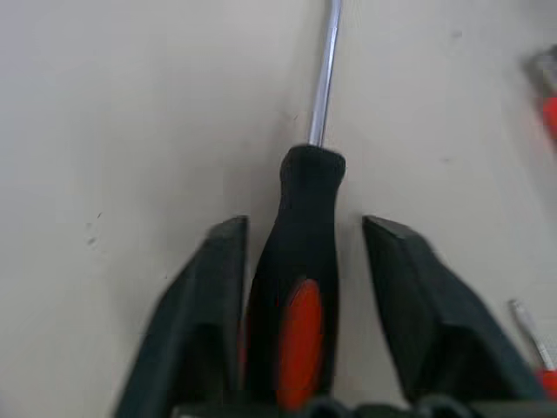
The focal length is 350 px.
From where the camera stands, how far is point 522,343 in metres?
0.10

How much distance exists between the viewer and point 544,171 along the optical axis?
11.4 cm

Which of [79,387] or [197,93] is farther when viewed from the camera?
[197,93]

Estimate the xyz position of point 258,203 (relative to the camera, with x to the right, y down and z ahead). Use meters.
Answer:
(-0.006, -0.002, 0.104)

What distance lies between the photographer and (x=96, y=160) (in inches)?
4.31

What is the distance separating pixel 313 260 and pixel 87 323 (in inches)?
2.56

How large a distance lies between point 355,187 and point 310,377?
56mm

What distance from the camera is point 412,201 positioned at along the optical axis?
105 mm

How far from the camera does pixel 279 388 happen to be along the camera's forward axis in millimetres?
76

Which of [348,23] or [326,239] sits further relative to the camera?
[348,23]

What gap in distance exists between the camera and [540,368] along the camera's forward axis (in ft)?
0.31

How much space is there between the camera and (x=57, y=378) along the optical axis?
0.09 meters

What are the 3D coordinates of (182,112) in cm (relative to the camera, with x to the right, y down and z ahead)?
(-3.2, -3.3, 11.5)

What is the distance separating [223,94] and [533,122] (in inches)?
4.27

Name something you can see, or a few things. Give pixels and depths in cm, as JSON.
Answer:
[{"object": "handle", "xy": [305, 261], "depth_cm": 9.2}]

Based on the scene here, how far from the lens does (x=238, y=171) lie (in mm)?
108
